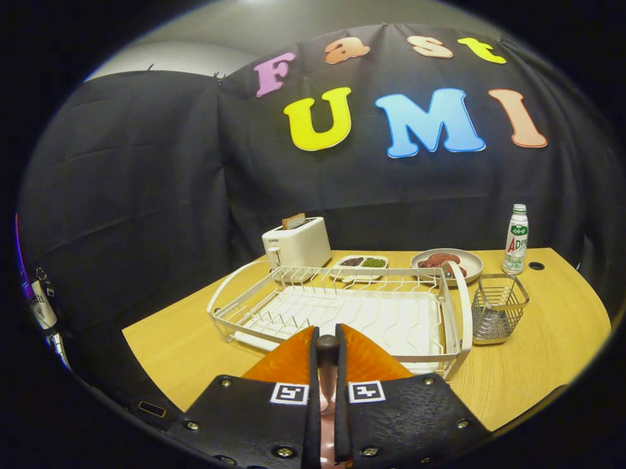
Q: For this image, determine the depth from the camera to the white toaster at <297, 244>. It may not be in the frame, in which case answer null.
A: Roughly 572 mm.
